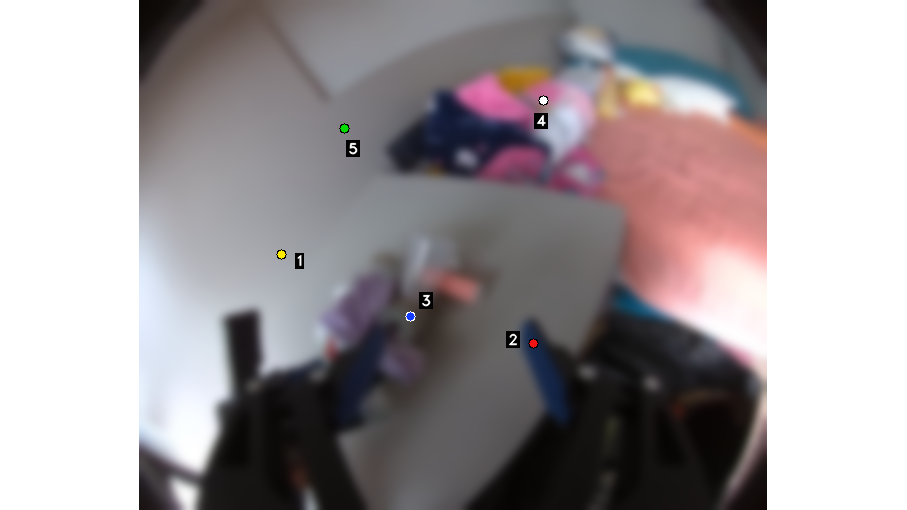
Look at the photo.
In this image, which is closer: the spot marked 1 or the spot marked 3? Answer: spot marked 3
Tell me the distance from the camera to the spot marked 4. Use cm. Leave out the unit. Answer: 51.7
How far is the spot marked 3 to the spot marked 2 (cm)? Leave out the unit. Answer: 11.9
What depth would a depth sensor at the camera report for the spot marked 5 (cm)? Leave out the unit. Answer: 40.9
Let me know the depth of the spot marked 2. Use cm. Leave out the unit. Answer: 10.1
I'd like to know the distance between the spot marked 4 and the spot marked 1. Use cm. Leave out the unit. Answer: 74.4
